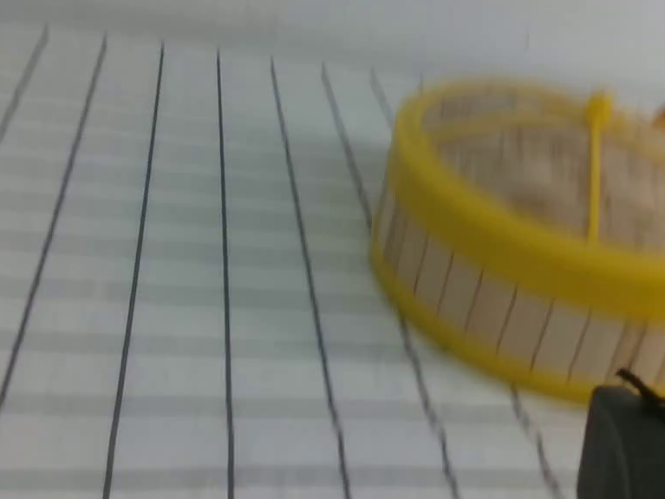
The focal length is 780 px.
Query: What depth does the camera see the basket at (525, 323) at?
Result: 0.392 metres
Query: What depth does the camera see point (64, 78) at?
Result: 0.627 metres
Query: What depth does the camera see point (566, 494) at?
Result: 0.352 metres
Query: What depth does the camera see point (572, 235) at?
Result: 0.376 metres
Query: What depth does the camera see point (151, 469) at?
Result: 0.323 metres
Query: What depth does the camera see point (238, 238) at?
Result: 0.480 metres
